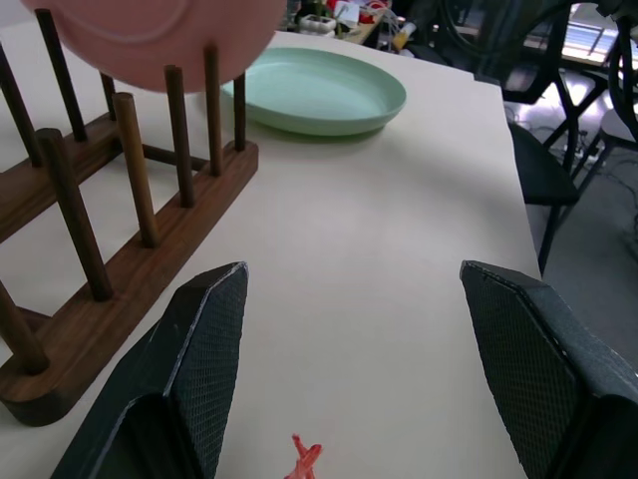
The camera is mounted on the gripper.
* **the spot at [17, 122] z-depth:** 0.221 m
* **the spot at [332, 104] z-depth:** 0.422 m
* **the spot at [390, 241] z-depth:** 0.257 m
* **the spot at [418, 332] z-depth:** 0.204 m
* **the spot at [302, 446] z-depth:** 0.153 m
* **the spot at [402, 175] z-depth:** 0.328 m
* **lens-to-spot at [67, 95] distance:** 0.245 m
